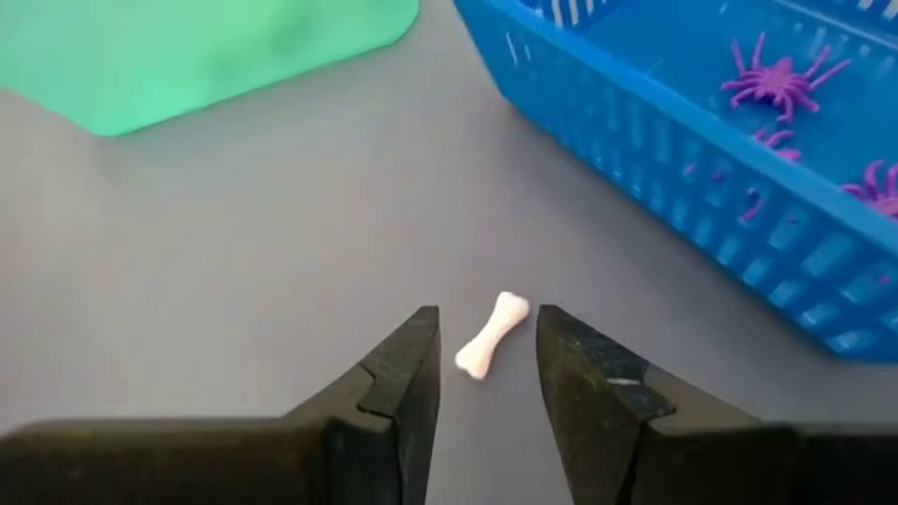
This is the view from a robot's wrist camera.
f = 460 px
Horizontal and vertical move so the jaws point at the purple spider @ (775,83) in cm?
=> 8.6 cm to the right and 5.5 cm up.
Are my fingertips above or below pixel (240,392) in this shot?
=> Above.
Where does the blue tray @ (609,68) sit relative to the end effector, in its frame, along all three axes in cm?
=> 2.1 cm to the right, 5.8 cm up and 0.2 cm forward.
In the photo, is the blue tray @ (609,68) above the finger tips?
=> Yes.
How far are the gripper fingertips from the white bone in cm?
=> 2.1 cm.
